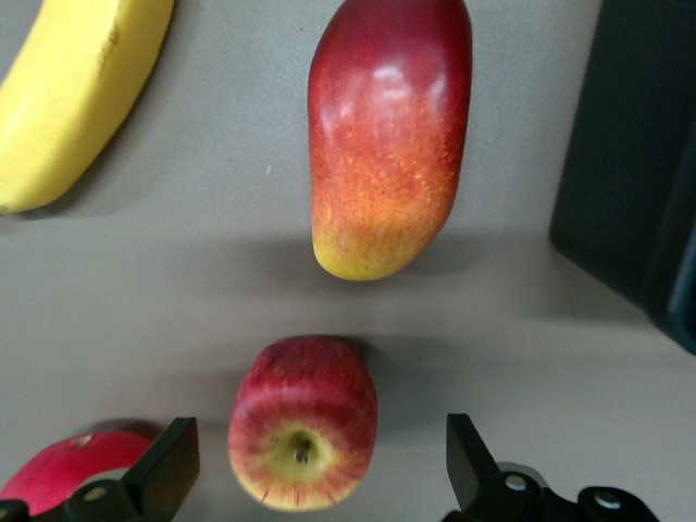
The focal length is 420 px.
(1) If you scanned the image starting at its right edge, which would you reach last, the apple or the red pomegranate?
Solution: the red pomegranate
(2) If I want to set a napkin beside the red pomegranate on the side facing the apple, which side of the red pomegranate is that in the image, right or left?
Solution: right
